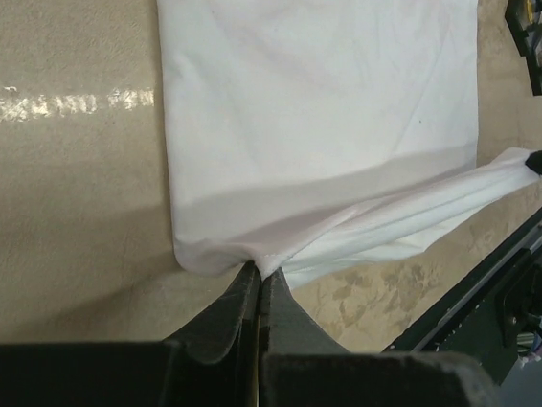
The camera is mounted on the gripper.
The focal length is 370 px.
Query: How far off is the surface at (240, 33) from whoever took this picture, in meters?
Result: 0.191 m
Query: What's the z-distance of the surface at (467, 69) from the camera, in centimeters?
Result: 35.0 cm
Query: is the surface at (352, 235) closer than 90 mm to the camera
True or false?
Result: False
